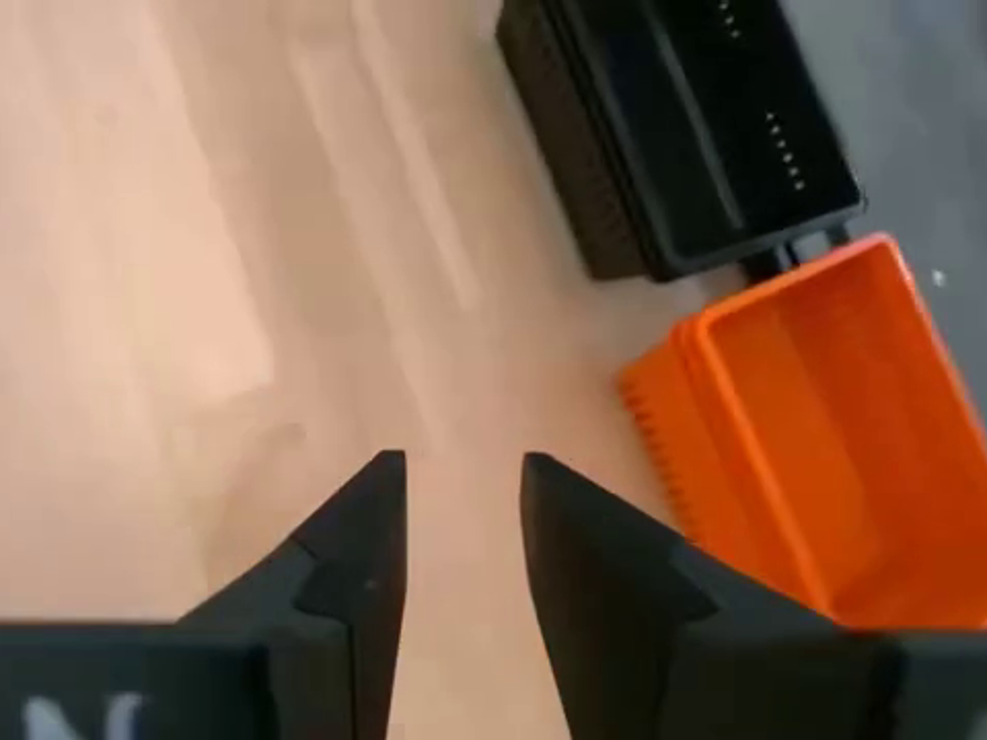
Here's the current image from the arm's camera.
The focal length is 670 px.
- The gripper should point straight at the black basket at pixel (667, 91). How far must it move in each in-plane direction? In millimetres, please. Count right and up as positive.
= (121, 70)
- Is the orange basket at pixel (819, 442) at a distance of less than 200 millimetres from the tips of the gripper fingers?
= no
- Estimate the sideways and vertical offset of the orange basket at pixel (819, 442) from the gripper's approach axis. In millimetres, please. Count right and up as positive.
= (195, -93)
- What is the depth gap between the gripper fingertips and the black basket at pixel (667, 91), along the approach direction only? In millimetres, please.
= 263
